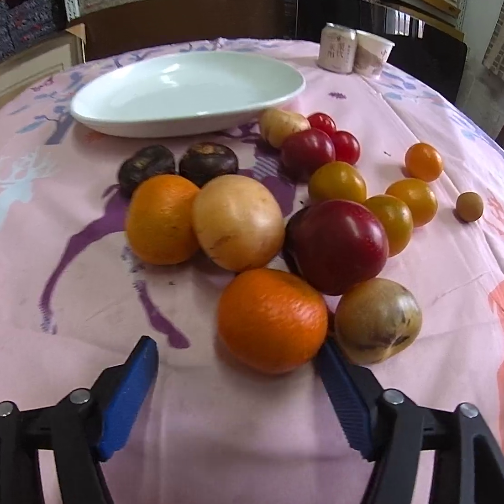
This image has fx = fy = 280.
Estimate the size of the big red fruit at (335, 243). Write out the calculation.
True span: about 3.9 cm
Edges: (312, 202), (358, 284)
Apparent span = sqrt((358 - 312)^2 + (284 - 202)^2) = 94 px
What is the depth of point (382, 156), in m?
0.223
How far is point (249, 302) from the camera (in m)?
0.098
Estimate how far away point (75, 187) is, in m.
0.191
